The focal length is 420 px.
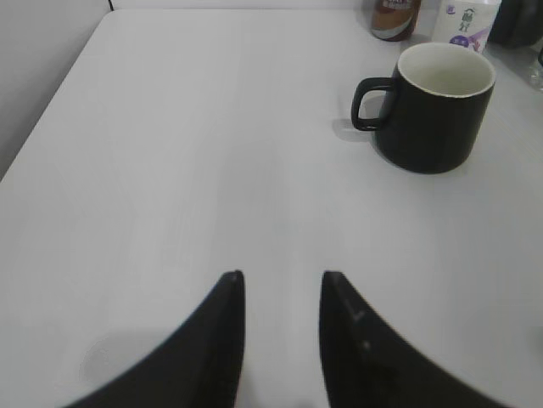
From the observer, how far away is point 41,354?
0.28m

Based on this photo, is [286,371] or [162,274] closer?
[286,371]

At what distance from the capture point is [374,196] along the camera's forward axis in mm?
372

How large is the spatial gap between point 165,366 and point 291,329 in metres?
0.23

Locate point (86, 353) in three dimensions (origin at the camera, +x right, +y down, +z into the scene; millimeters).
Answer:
(-125, 110, 284)

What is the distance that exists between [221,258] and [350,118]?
215 millimetres

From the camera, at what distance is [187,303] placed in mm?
307

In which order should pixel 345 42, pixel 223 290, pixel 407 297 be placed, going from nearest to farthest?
pixel 223 290 → pixel 407 297 → pixel 345 42

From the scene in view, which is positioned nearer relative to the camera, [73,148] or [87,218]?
[87,218]

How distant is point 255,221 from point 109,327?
0.445ft

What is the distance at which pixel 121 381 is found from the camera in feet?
0.22

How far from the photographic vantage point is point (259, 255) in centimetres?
33.3

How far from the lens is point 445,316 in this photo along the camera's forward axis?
29.7 cm

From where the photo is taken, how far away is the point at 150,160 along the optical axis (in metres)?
0.41

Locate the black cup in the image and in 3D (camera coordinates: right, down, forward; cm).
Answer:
[437,105], at (13.4, -6.8, 33.9)

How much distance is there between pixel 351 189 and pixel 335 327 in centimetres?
29.2

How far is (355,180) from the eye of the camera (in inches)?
15.17

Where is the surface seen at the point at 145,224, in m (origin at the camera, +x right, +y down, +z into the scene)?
(-0.107, 0.030, 0.355)
